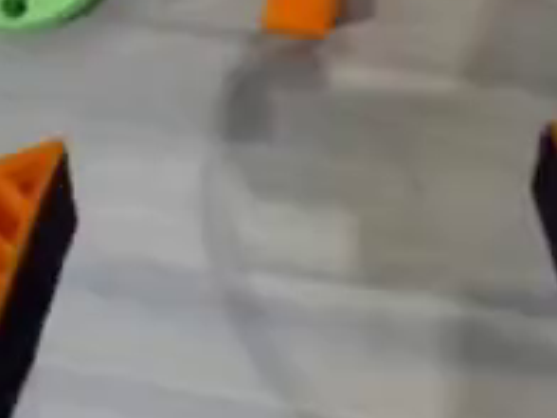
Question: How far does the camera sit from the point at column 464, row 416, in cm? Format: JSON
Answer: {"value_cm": 43.1}

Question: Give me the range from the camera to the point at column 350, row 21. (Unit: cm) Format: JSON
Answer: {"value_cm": 40.0}

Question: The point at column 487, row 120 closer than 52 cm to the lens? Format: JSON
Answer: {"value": true}

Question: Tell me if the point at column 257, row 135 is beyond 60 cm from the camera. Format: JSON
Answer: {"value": false}

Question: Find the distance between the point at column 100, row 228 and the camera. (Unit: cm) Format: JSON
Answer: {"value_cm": 42.7}

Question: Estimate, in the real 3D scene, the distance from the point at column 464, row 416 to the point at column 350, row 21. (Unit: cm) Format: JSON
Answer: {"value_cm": 16.6}

